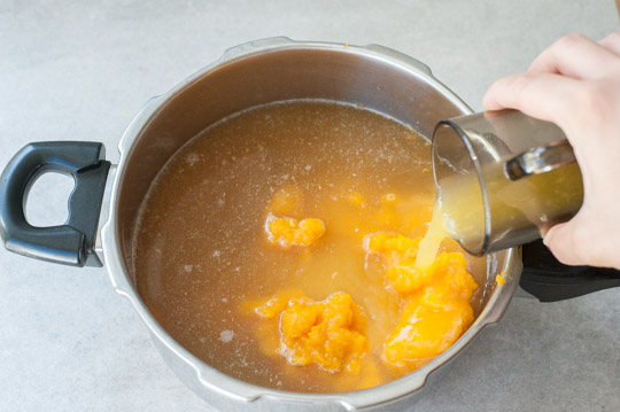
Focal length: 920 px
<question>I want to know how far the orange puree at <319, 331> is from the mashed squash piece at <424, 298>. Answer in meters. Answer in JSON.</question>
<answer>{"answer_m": 0.063}</answer>
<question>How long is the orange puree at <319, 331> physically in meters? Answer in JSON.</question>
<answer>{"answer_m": 0.066}</answer>
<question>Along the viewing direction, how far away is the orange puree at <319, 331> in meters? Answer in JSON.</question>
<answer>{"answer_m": 0.516}</answer>
